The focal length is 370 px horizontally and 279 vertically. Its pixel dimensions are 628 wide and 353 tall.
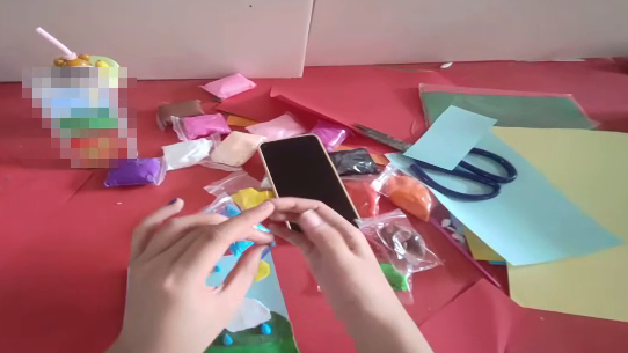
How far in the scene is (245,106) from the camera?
534mm

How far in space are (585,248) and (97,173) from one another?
54.0cm

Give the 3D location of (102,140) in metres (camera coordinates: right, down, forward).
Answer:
(-0.271, -0.062, 0.438)

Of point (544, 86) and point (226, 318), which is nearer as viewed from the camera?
point (226, 318)

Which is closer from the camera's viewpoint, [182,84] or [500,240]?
[500,240]

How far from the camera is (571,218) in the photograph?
0.450 meters

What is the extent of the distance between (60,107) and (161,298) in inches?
12.45

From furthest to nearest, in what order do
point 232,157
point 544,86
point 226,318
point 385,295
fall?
1. point 544,86
2. point 232,157
3. point 385,295
4. point 226,318

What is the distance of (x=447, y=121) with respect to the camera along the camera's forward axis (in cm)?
54.1

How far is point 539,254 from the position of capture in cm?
40.7

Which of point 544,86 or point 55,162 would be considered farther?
point 544,86

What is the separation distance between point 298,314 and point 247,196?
0.161 meters

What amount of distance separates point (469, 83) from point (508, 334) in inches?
17.65

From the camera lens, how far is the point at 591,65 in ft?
2.268

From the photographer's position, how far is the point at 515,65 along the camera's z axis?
2.216 feet

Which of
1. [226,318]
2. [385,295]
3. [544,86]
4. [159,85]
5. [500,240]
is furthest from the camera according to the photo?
[544,86]

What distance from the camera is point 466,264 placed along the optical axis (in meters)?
0.406

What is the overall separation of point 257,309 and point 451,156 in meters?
0.323

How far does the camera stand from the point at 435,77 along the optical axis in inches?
24.47

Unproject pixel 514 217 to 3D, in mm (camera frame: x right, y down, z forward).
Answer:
(201, 55, 437)

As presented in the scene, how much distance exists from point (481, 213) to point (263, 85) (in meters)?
0.369

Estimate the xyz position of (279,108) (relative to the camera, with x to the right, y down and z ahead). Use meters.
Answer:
(-0.053, -0.130, 0.533)

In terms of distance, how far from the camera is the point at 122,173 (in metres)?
0.416
